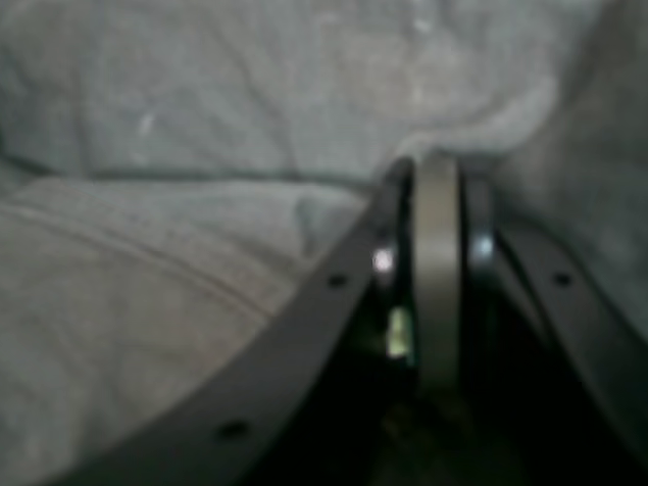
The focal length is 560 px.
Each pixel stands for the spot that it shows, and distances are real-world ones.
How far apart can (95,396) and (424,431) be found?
0.07 meters

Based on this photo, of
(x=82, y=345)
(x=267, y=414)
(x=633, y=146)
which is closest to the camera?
(x=267, y=414)

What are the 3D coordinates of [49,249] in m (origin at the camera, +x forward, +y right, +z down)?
(0.146, -0.061, 0.001)

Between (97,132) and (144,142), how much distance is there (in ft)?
0.04

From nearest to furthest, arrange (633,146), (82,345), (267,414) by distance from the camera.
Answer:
(267,414)
(633,146)
(82,345)

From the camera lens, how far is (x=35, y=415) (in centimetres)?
14.3

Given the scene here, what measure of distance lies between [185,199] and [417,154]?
55mm

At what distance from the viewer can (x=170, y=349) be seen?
133 mm

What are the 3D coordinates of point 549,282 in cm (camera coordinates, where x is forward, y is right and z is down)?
(8.0, 3.4, 0.6)

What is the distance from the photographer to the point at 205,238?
135mm

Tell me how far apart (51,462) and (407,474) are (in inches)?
3.11

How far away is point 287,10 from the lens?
13.7cm

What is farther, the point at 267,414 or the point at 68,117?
the point at 68,117

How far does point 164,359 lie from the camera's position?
133mm

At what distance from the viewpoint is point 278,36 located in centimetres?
13.8

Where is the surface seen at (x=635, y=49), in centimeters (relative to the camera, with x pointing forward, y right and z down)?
(10.4, 6.4, -4.0)

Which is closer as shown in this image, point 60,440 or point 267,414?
point 267,414

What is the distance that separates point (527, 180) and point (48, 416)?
0.12 meters

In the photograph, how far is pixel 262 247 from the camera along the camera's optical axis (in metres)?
0.13

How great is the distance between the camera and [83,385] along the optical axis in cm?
13.9

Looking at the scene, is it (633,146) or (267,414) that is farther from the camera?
(633,146)

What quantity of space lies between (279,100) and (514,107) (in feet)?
0.18

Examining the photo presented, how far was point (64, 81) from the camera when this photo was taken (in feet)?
0.51
